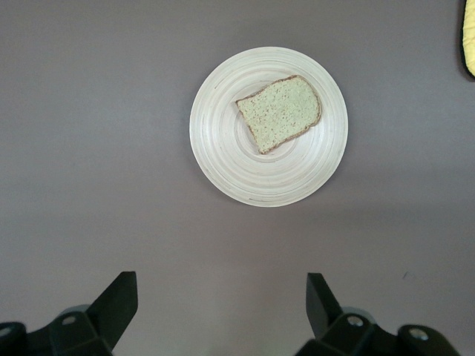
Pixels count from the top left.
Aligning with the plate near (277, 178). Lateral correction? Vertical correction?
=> You'd go 8.6 centimeters to the right and 3.1 centimeters up.
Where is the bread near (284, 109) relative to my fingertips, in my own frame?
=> 9.5 centimeters to the right, 16.5 centimeters up and 40.2 centimeters forward to get there.
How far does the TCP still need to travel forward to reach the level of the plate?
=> That'd be 42.3 centimeters.
